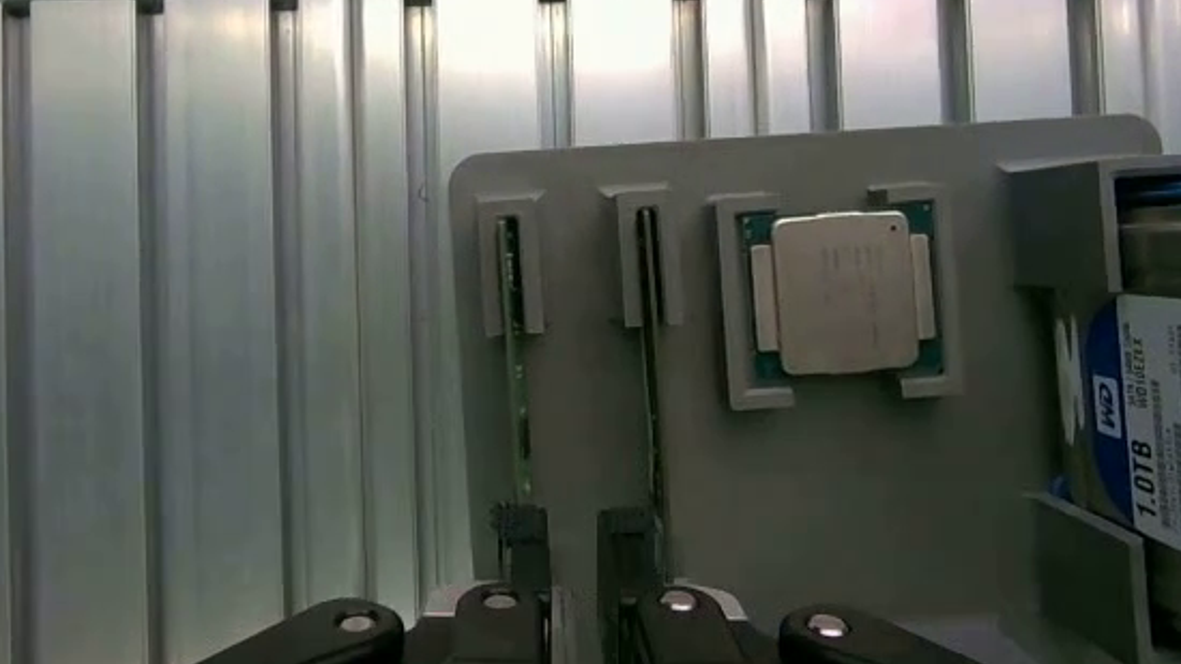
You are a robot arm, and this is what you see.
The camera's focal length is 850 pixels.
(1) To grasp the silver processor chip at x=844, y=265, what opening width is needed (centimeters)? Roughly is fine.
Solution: around 4 centimeters
